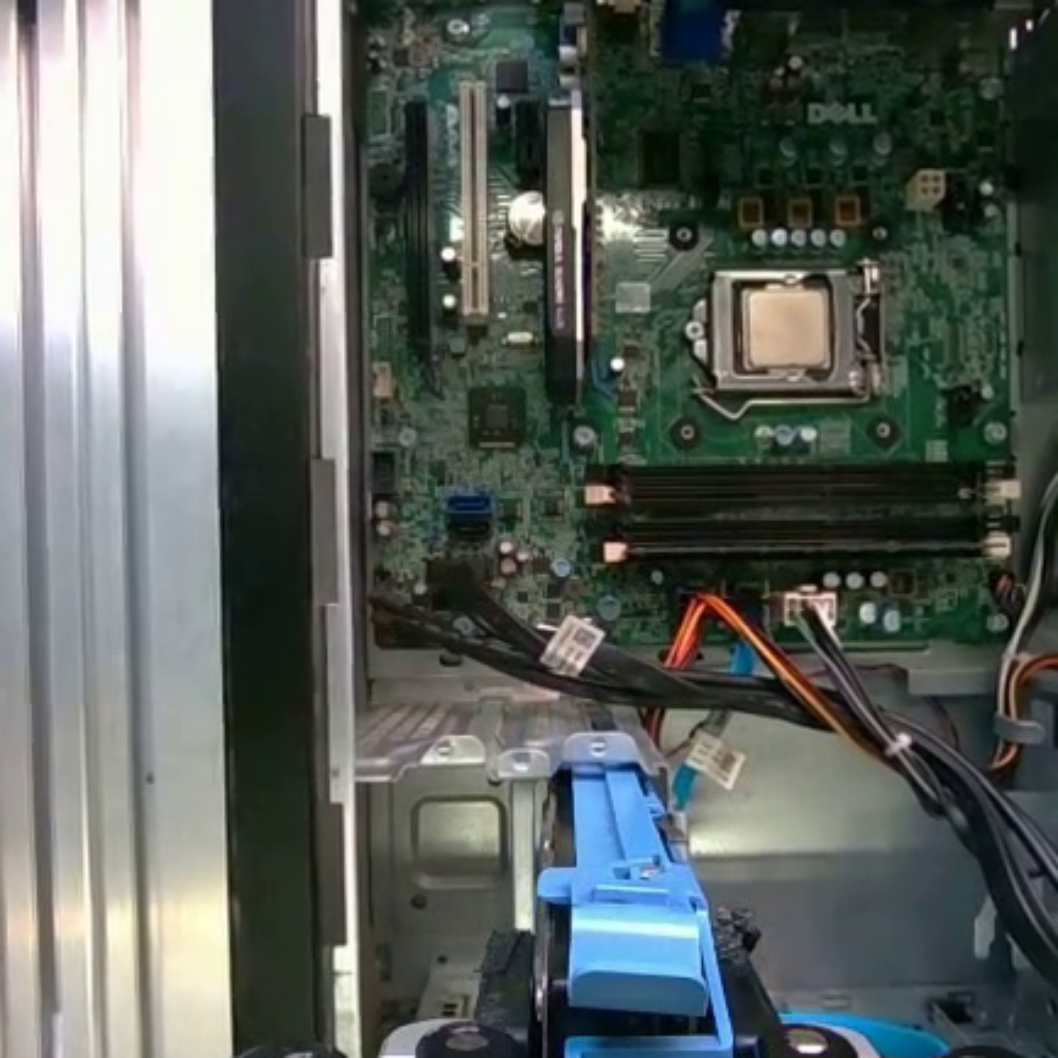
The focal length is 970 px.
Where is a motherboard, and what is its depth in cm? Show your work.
Position in the image: (685, 245)
Edge pixels: (367, 323), (1007, 323)
Apparent span = 1007 - 367 = 640 px
Physical span: about 24.5 cm
Distance = focal length * physical span / apparent span = 970 * 24.5 / 640 = 37.1 cm
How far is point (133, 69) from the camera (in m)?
0.379
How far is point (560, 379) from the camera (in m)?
0.304
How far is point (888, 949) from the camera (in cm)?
39.0
